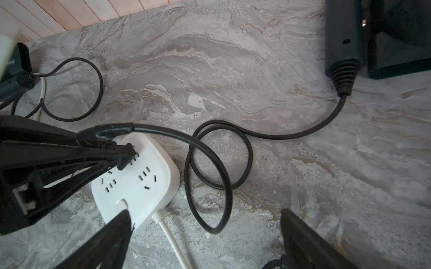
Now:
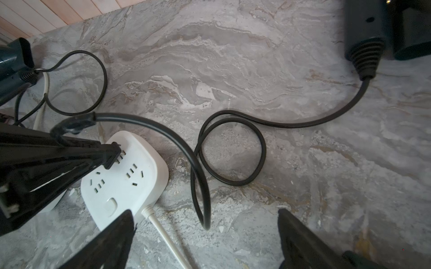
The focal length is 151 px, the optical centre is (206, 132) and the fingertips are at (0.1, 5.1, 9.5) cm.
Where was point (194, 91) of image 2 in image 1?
[186, 101]
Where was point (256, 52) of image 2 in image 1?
[245, 65]
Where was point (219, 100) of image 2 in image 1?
[209, 110]
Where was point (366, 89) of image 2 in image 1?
[343, 105]
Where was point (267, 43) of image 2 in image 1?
[255, 57]
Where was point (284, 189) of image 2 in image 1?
[267, 198]
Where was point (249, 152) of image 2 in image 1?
[236, 162]
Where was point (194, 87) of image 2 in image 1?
[186, 97]
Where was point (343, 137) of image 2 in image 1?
[322, 149]
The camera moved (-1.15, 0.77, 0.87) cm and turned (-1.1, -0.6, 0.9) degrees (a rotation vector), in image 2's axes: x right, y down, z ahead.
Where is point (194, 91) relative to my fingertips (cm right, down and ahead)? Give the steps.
Match in image 1: (186, 101)
Lens distortion: small
Without the rotation = (186, 101) rotated by (1.1, 0.6, -0.9) degrees = (187, 98)
Shift in x = 187 - 194 = -7 px, too small to triangulate
Depth ≈ 22.3 cm
Right of the camera ≈ -1.9 cm
Down from the camera ≈ -5.6 cm
From the fingertips = (right, down, depth) - fingertips = (-1.9, -5.6, 22.3) - (0.1, 5.1, 9.5) = (-2.0, -10.7, 12.8) cm
Would the fingertips close on that exact spot? no
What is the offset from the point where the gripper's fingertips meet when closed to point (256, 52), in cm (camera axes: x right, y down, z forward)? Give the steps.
Match in image 1: (245, 65)
Lens distortion: small
Without the rotation = (245, 65) rotated by (1.1, 0.6, -0.9) degrees = (246, 61)
Shift in x = 246 - 256 = -10 px
Pixels from centre = 246 - 206 = 40 px
Depth = (focal length × move right - pixels from centre × move ahead) / shift = (151 × (-1.15) - 40 × 0.87) / (-10) = (-173.65 - 34.8) / (-10) = -208.45 / (-10) = 20.8 cm
Right of the camera ≈ 7.0 cm
Down from the camera ≈ -10.4 cm
From the fingertips = (right, down, depth) - fingertips = (7.0, -10.4, 20.8) - (0.1, 5.1, 9.5) = (6.9, -15.5, 11.3) cm
Would the fingertips close on that exact spot? no
